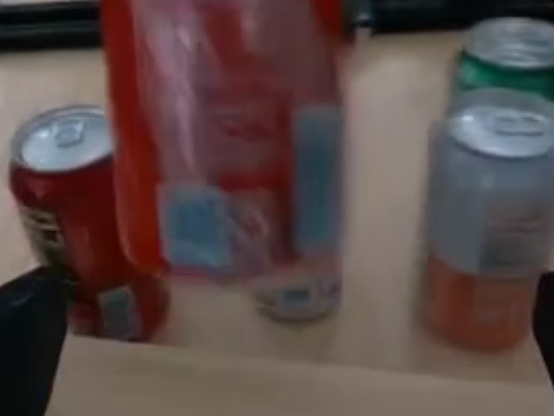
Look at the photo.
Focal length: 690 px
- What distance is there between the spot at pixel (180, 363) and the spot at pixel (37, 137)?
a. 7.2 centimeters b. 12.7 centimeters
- b
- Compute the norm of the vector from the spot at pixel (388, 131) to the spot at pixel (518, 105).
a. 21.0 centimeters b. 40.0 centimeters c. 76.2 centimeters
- a
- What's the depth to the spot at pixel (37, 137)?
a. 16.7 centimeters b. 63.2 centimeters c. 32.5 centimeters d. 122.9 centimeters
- c
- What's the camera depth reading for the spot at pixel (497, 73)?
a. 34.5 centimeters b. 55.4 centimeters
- a
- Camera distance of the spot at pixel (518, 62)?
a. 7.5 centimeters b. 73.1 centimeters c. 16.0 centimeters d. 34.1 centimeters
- d
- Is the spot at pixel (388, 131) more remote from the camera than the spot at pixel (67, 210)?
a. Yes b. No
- a
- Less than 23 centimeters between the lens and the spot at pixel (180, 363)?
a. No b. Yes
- a
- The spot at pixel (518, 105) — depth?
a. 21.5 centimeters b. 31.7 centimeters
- b
